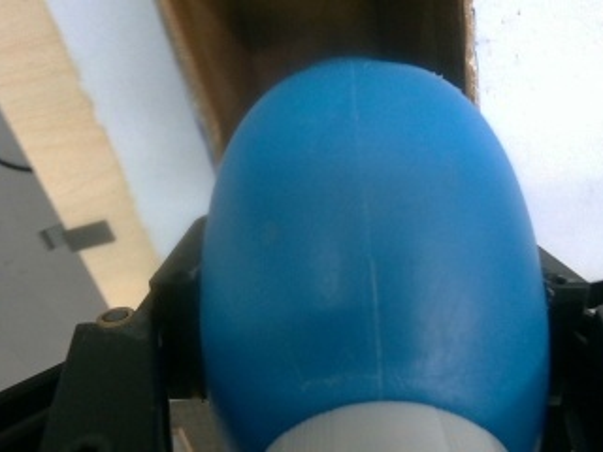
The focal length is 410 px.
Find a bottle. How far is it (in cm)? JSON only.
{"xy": [370, 274], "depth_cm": 6.5}
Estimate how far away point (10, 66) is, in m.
0.284
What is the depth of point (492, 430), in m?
0.061
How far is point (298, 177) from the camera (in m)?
0.072
